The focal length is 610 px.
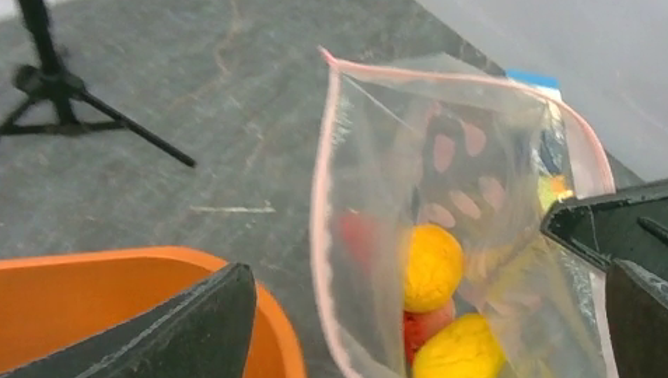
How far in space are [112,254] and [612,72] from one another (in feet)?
1.83

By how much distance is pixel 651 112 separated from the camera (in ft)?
2.06

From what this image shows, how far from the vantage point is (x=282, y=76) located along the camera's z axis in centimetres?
65.2

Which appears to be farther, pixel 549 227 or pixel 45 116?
pixel 45 116

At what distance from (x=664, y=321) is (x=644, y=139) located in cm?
62.6

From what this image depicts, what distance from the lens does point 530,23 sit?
699 mm

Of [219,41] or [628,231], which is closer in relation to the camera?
[628,231]

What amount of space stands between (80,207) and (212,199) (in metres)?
0.10

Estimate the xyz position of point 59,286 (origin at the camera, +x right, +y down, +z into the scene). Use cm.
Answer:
(-13.2, 4.8, 32.1)

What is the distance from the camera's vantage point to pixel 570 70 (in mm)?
685

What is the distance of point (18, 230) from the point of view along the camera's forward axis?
0.51m

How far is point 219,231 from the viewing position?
0.53 metres

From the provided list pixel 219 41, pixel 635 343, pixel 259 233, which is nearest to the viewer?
pixel 635 343

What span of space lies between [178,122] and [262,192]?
109 mm

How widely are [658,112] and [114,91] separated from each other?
559 millimetres

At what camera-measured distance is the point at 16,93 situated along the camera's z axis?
1.944 ft

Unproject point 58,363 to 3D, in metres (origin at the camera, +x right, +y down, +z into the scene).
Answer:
(-0.039, 0.025, 0.095)

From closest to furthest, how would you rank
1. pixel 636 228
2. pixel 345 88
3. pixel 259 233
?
pixel 636 228 → pixel 345 88 → pixel 259 233

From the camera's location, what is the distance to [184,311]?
0.12m

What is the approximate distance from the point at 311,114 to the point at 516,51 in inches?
11.35

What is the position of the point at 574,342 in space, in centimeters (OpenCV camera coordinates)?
(10.0, 6.4, 23.7)

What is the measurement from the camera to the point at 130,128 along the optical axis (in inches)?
21.24
